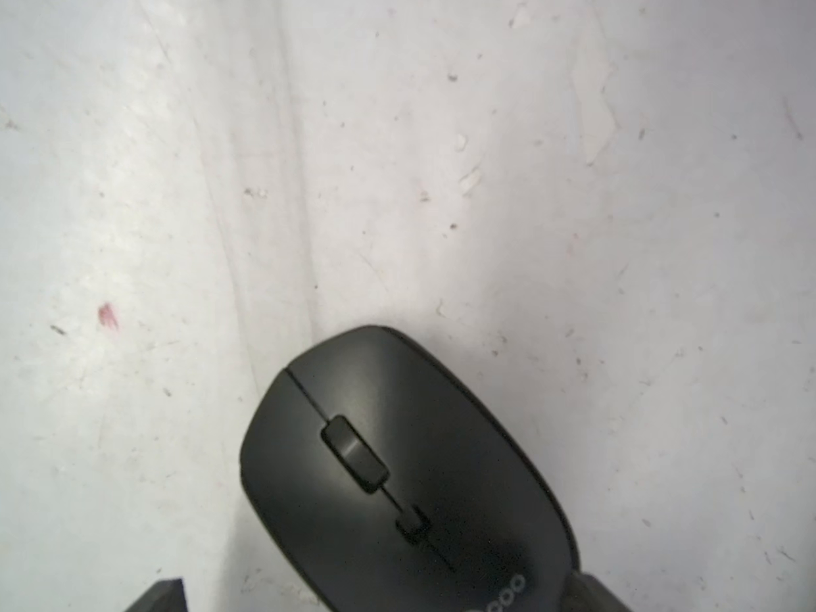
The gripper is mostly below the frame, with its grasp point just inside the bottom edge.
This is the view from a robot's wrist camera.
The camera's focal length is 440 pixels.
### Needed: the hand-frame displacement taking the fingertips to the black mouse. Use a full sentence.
It's 0.008 m to the right, 0.012 m up and 0.015 m forward.

